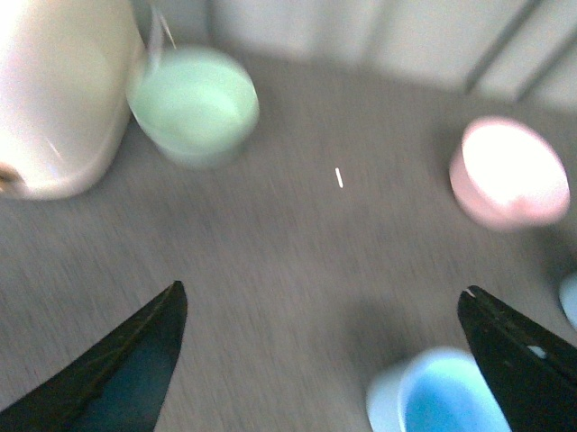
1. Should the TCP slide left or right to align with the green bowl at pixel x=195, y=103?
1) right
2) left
2
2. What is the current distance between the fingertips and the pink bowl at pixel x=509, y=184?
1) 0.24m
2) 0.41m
2
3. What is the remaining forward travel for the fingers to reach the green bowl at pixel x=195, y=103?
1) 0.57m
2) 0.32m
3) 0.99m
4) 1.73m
2
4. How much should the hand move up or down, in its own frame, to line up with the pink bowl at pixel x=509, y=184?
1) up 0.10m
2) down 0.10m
2
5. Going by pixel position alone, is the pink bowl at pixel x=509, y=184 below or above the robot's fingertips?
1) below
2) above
2
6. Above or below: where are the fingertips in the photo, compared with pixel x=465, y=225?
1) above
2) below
2
